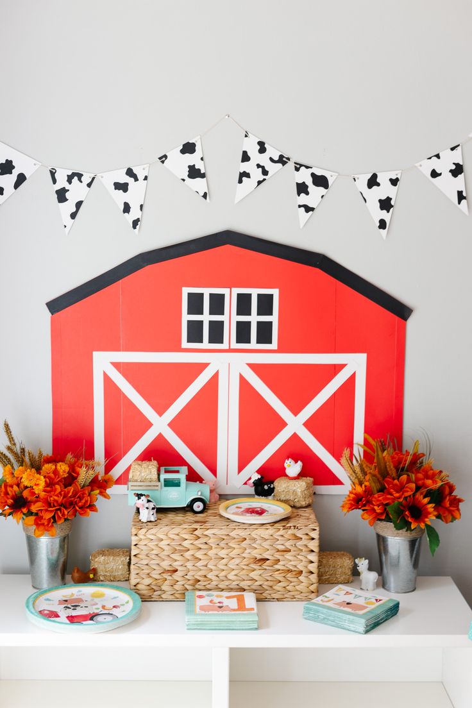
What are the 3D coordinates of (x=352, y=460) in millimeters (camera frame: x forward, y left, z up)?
(1993, -336, -306)

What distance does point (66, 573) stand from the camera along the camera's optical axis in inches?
78.4

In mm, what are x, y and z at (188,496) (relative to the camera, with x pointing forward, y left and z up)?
(1877, 128, -387)

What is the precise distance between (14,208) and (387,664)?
1680mm

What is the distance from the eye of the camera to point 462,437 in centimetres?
201

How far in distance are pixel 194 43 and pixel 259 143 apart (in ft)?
1.05

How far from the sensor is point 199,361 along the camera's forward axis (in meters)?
1.96

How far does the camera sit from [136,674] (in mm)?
1984

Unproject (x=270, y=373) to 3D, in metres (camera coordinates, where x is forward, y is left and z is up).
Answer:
(1.97, -0.10, -0.06)

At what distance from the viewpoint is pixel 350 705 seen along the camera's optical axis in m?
1.86

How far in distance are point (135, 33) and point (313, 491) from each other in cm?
137

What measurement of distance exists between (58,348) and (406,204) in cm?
107

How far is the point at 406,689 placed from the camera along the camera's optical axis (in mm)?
1959

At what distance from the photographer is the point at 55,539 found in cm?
183

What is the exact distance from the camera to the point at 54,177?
1.93 metres

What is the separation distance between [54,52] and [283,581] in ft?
5.09

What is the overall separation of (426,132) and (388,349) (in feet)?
2.02

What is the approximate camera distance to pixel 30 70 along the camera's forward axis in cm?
190
